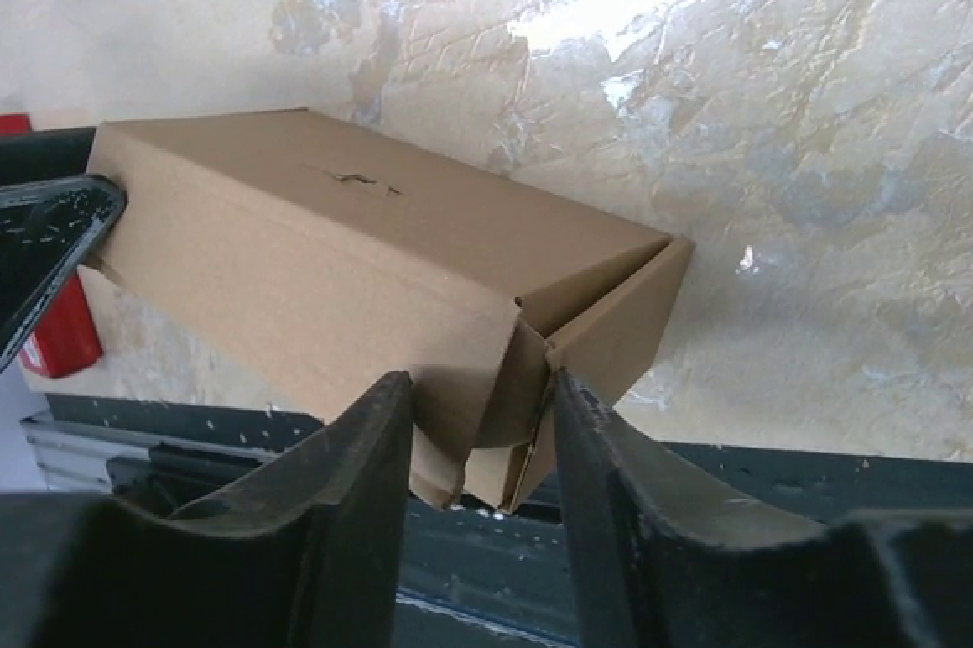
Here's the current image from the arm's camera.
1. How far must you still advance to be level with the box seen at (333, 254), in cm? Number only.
3.3
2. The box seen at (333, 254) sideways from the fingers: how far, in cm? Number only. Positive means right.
-3.8
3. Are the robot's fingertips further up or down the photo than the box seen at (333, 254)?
down
